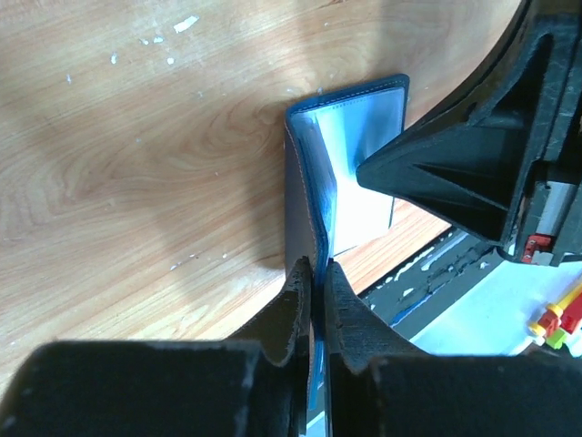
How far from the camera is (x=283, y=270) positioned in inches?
9.17

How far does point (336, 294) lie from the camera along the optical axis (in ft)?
0.346

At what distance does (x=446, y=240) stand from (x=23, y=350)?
0.966 feet

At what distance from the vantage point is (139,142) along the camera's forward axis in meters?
0.150

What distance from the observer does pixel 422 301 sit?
35.8cm

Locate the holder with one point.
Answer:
(298,196)

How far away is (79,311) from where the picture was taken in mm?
174

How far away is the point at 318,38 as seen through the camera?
0.166 metres

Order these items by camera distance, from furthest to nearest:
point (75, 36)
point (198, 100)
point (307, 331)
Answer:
1. point (198, 100)
2. point (75, 36)
3. point (307, 331)

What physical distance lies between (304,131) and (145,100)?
0.069 m

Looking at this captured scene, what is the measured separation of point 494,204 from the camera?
154 mm

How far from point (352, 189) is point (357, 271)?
8.1 centimetres

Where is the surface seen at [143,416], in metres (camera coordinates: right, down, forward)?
(-0.011, 0.015, 0.031)

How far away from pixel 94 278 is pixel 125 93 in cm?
7.8

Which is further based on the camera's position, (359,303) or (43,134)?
(43,134)

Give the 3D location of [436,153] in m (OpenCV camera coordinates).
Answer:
(0.063, -0.028, 0.164)

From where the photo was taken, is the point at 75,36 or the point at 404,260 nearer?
the point at 75,36

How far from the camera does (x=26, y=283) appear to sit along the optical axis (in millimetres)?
155
